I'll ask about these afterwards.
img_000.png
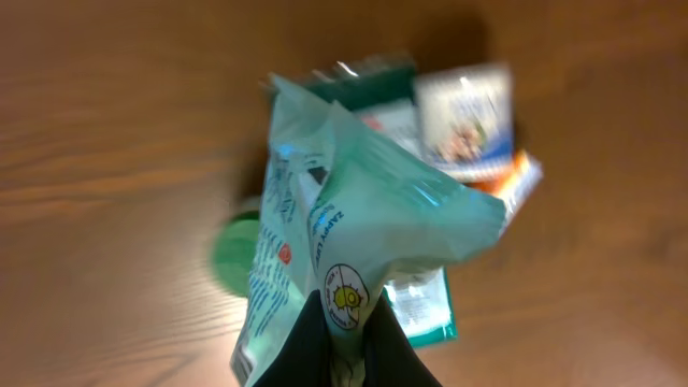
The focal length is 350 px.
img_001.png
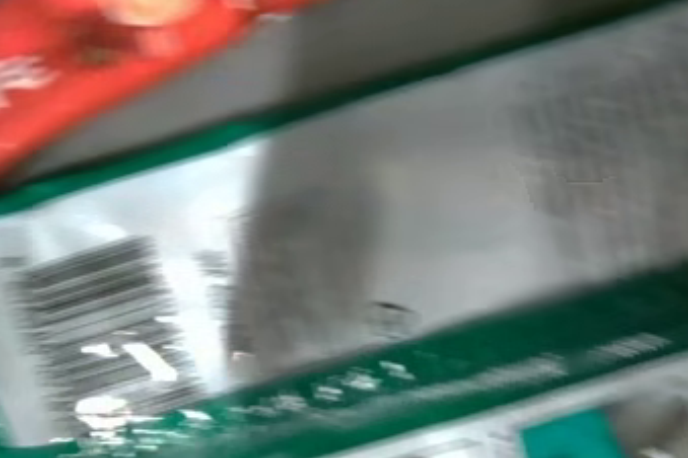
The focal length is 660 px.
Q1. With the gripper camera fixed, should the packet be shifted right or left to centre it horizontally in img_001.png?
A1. Right

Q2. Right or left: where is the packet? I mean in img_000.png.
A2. Right

